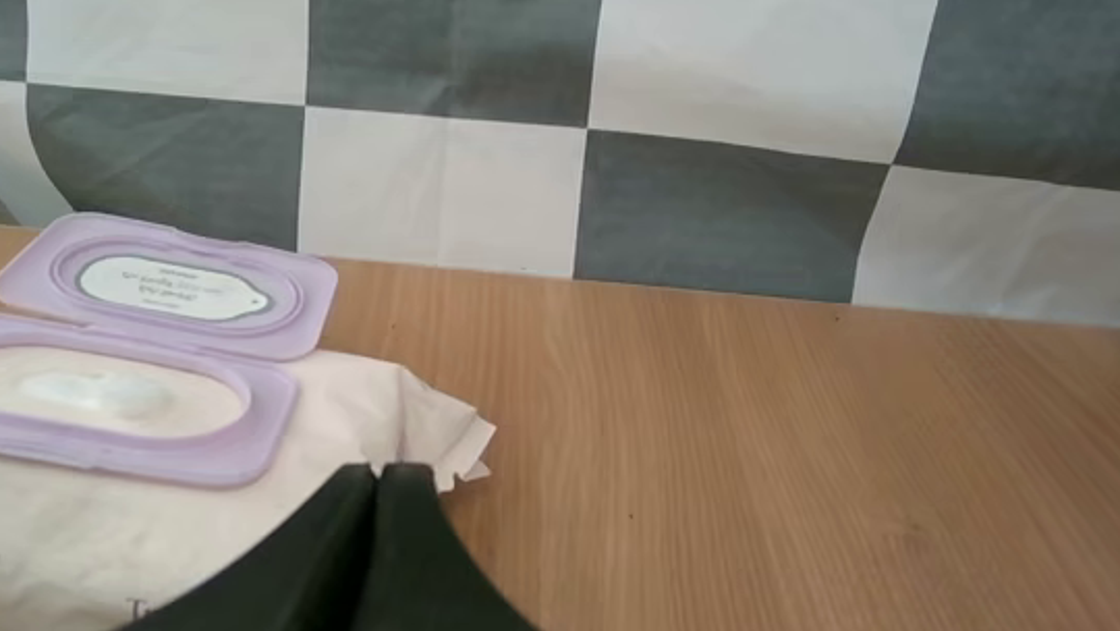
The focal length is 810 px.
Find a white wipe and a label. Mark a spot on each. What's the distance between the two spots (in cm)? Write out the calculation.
White wipe: at (40, 382), depth ~ 22.9 cm
Label: at (135, 281), depth ~ 29.1 cm
Offset across the image ~ 2.9 cm
Depth offset = 29.1 - 22.9 = 6.2 cm
Total distance = sqrt(offset across the image**2 + depth offset**2) = sqrt(2.9**2 + 6.2**2) = 6.8 cm
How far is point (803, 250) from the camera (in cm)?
44.2
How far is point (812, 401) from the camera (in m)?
0.369
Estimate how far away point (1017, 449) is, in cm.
34.8
